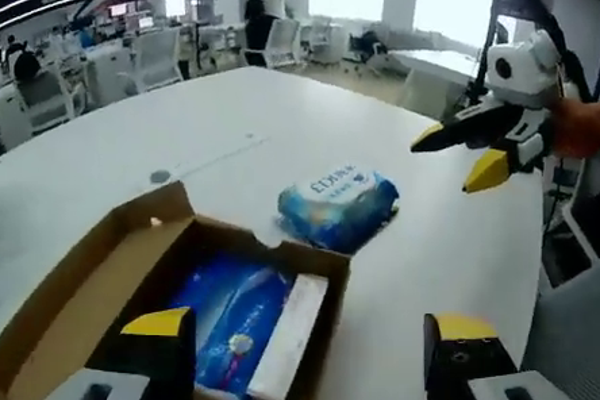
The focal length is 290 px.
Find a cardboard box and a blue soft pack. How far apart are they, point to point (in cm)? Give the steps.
Cardboard box: at (138, 253), depth: about 25.0 cm
Blue soft pack: at (337, 211), depth: about 32.4 cm
Offset in the image plane: about 20.8 cm
Depth offset = 32.4 - 25.0 = 7.4 cm
Total distance = sqrt(offset in the image plane^2 + depth offset^2) = sqrt(20.8^2 + 7.4^2) = 22.1 cm
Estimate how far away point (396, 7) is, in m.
4.115
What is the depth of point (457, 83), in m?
1.894
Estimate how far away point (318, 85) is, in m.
0.941
